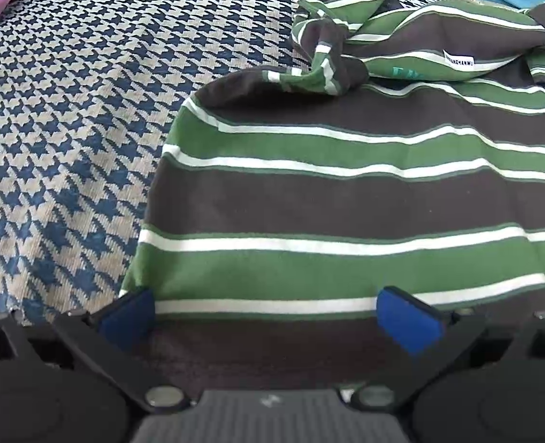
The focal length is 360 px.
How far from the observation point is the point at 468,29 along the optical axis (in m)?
0.240

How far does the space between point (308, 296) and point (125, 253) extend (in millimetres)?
93

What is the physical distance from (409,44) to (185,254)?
9.05 inches

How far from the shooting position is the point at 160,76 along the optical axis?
25.2cm

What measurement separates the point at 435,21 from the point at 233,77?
19.0 centimetres

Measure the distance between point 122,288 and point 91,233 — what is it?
40 millimetres

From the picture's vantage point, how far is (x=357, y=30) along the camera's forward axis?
0.275 meters

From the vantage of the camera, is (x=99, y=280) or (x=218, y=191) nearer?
(x=99, y=280)

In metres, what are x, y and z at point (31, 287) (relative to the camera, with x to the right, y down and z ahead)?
(-0.120, 0.034, 0.147)

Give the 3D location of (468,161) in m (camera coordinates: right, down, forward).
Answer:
(0.129, -0.038, 0.207)

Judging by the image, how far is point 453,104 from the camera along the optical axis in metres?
0.236

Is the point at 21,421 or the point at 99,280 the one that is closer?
the point at 21,421

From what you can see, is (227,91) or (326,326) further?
(227,91)

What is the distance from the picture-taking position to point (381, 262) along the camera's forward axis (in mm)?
169

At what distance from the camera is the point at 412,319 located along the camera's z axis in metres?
0.115

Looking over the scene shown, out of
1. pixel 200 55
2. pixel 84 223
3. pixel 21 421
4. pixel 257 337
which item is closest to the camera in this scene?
pixel 21 421

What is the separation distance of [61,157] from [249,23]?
8.20 inches

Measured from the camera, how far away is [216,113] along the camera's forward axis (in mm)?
204

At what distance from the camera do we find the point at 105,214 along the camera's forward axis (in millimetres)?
180

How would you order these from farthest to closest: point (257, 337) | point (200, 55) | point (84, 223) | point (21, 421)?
point (200, 55), point (84, 223), point (257, 337), point (21, 421)

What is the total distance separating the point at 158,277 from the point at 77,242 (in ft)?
0.184

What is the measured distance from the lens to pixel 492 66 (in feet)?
0.825

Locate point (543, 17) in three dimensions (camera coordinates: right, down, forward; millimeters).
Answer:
(268, -196, 231)
